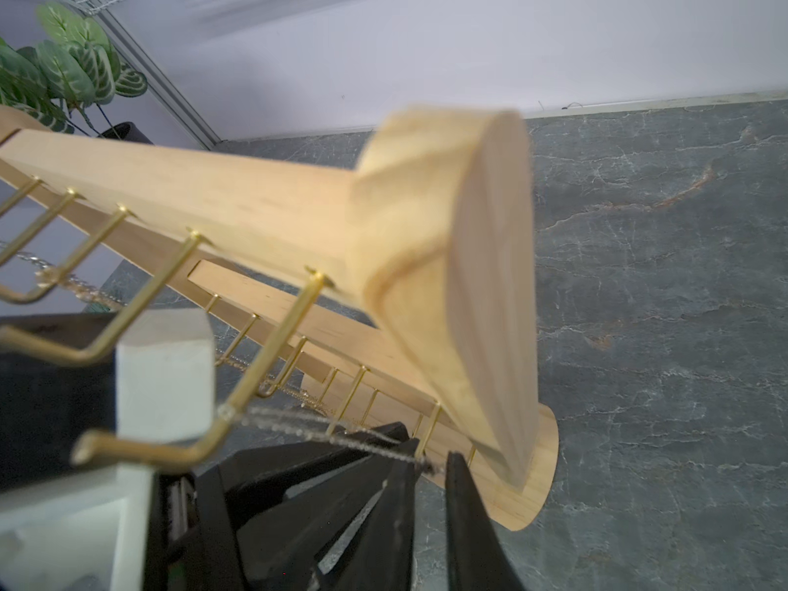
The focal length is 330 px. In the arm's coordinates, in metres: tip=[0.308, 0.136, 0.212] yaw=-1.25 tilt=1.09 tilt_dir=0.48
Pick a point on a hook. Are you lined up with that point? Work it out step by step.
Hook: pixel (57, 274)
Spot straight below the gripper: (504, 512)
Offset right in the picture ≈ -0.088 m
Offset up in the picture ≈ 0.041 m
Picture right, in the arm's axes = (cos(yaw), sin(yaw)) = (cos(-1.25), sin(-1.25)) = (0.315, -0.949)
Picture up, in the arm's axes = (-sin(yaw), cos(yaw)) = (0.949, 0.315)
Move = offset right × picture right + offset up × picture up = -0.088 × (0.315, -0.949) + 0.041 × (0.949, 0.315) = (0.011, 0.096) m
New position = tip + move = (0.308, 0.136) + (0.011, 0.096) = (0.319, 0.232) m
Length of the move = √(0.011² + 0.096²) = 0.097 m
Lined up (within 0.02 m)? 0.097 ≥ 0.02, so no
